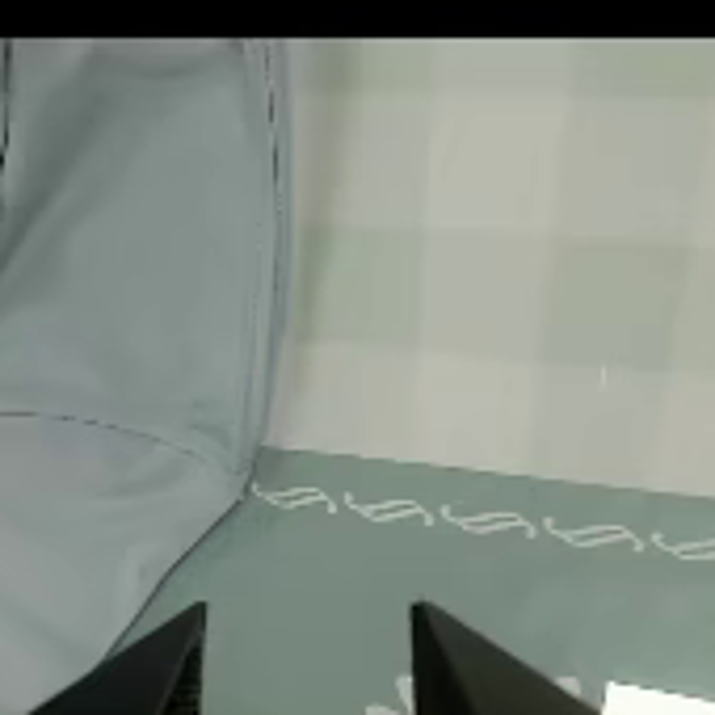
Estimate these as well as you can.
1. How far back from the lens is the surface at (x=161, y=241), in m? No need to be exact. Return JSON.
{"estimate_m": 0.33}
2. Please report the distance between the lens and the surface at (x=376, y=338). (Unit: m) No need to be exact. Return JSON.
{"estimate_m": 0.33}
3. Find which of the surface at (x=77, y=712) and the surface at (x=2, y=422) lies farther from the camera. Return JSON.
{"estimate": "surface at (x=2, y=422)"}
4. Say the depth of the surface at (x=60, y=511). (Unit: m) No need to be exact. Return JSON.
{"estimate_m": 0.38}
